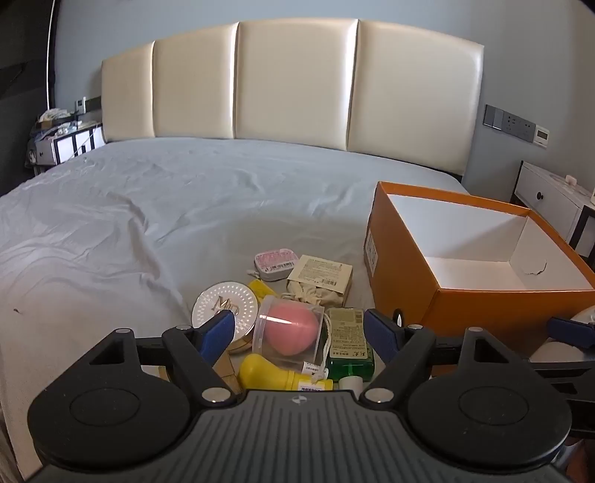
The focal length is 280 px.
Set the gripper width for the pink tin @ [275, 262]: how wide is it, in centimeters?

~5.7 cm

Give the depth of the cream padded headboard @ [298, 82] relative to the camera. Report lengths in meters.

~0.914 m

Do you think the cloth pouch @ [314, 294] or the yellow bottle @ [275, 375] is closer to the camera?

the yellow bottle

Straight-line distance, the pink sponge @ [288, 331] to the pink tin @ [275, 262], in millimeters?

~141 mm

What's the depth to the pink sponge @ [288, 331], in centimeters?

~24.4 cm

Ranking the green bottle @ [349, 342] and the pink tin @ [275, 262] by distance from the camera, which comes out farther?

the pink tin

